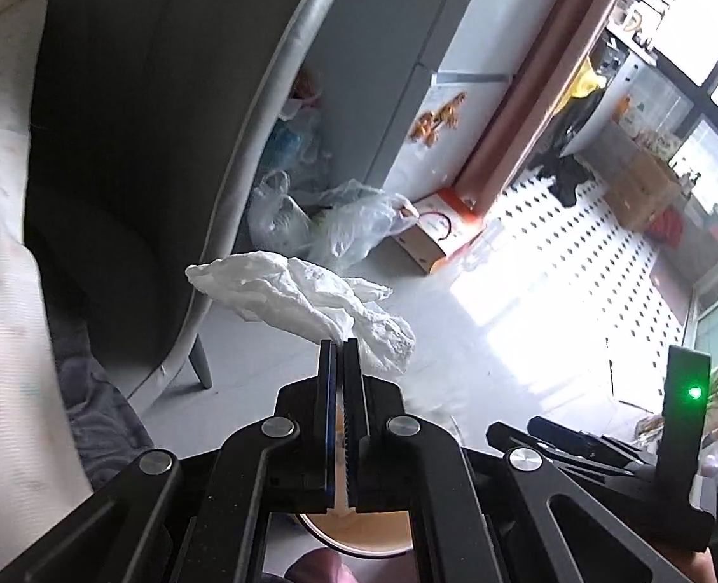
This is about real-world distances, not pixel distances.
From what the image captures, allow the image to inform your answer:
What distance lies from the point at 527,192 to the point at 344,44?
122.3cm

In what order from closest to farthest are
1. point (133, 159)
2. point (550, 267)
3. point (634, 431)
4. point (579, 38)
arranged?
point (133, 159), point (579, 38), point (634, 431), point (550, 267)

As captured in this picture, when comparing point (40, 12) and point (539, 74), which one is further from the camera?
point (539, 74)

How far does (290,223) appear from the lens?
2.979 ft

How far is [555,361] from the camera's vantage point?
3.937ft

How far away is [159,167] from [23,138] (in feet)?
0.62

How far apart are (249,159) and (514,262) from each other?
1329 millimetres

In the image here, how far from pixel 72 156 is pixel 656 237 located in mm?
2953

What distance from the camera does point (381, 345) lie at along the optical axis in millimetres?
128

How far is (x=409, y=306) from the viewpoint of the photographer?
1.12m

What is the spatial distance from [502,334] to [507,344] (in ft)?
0.12

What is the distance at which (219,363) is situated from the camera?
843mm

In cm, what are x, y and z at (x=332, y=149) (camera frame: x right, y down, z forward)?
(-7.3, -39.9, 104.8)

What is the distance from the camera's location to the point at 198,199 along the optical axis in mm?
280

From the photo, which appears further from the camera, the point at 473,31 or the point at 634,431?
the point at 634,431

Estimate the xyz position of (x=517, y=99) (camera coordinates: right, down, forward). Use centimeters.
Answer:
(49.1, -56.4, 100.9)

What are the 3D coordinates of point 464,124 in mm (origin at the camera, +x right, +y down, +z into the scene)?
(306, -465, 1011)

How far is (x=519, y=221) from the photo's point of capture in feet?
5.11

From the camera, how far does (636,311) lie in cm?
155.3

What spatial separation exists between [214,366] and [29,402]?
30.22 inches

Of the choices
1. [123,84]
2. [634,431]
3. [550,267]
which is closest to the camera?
[123,84]

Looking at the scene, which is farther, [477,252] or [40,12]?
[477,252]

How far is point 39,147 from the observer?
391 millimetres
